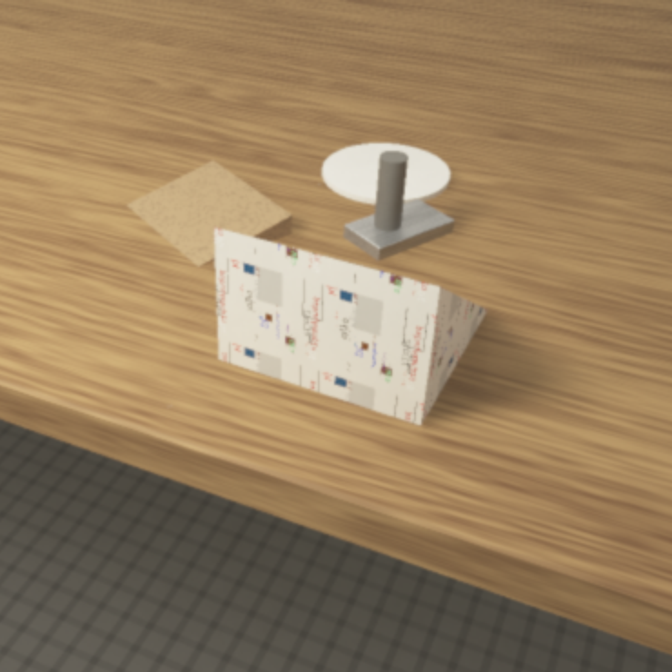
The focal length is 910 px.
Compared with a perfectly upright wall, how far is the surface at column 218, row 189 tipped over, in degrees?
79 degrees.
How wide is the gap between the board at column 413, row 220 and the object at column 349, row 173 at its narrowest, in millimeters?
10 millimetres.
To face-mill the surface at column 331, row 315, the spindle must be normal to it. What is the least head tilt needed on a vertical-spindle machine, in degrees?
90 degrees.
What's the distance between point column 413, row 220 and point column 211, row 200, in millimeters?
135 millimetres.
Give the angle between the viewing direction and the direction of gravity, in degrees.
54 degrees.
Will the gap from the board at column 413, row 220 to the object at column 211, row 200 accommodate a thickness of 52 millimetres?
No.
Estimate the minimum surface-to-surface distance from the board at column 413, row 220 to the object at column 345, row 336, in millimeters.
21 millimetres.
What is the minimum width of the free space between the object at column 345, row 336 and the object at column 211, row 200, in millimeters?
34 millimetres.
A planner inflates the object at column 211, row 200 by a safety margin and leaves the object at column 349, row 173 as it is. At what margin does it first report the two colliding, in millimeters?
60 millimetres.
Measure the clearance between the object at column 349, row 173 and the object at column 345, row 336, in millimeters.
88 millimetres.
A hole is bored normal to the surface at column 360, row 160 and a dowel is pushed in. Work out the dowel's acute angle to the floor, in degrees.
90 degrees.
